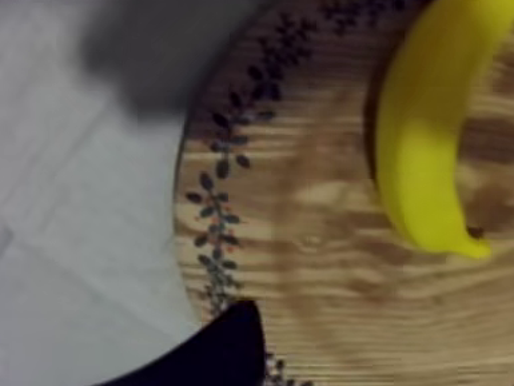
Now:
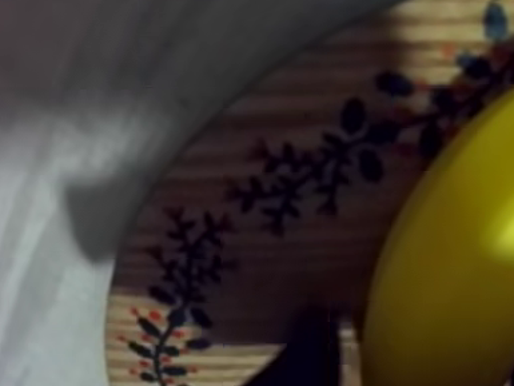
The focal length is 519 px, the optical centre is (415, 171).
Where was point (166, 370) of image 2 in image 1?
[233, 140]
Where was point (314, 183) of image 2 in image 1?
[368, 7]
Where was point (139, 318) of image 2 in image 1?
[231, 92]
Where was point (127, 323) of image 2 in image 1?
[221, 97]
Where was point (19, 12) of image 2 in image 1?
out of view
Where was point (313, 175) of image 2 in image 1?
[368, 3]
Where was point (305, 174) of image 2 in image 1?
[364, 2]
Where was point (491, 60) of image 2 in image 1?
out of view
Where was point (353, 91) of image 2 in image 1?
out of view
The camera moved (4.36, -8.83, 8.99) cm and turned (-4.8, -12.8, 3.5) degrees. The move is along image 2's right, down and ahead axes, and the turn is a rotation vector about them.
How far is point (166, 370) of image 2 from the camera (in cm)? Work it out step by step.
Same point in image 1: (233, 140)
Lens distortion: too large to triangulate
Depth ≈ 13.4 cm
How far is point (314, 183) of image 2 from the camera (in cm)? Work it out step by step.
Same point in image 1: (368, 7)
Lens distortion: too large to triangulate
Depth ≈ 11.2 cm
